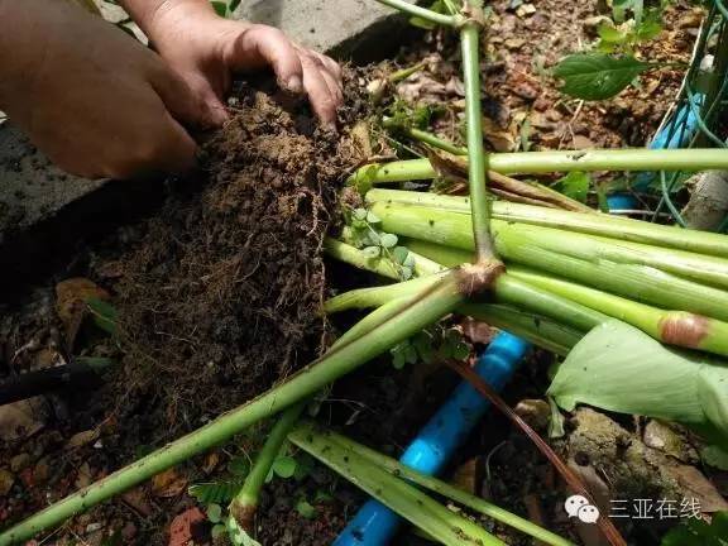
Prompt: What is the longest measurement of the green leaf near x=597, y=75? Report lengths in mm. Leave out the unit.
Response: 61

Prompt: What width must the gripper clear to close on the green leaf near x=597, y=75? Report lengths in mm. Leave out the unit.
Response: 29

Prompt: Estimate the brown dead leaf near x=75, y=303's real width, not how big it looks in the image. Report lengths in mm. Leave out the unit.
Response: 34

